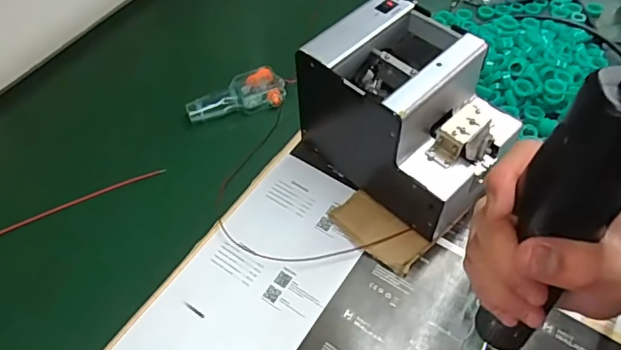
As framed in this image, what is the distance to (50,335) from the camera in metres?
0.56

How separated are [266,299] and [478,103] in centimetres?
27.9

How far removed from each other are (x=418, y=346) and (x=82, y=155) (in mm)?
661

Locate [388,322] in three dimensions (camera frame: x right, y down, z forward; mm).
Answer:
(71, 134, 473)

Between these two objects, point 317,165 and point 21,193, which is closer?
point 317,165

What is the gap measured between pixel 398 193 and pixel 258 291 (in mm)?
170

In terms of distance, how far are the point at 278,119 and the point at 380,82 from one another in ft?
0.56

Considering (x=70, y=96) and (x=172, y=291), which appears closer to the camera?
(x=172, y=291)

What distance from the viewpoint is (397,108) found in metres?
0.42

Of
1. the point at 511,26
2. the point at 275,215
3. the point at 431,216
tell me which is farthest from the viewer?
the point at 511,26

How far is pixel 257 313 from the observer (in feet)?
1.57

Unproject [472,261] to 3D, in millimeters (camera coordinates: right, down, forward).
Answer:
(91, 49, 293)

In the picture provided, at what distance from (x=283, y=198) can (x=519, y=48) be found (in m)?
0.34

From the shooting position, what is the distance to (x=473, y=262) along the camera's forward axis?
0.29 metres

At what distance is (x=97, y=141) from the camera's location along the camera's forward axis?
2.827 ft

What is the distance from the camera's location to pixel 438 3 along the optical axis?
2.449 feet

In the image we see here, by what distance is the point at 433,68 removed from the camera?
44.7 centimetres

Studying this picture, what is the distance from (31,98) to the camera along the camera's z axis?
79.3 centimetres

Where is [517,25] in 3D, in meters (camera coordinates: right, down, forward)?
(0.267, -0.193, 0.662)

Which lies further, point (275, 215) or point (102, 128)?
point (102, 128)

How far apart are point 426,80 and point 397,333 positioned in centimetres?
22.6

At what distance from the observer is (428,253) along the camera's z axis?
0.51 metres

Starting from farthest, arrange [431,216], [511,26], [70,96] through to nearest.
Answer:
1. [70,96]
2. [511,26]
3. [431,216]
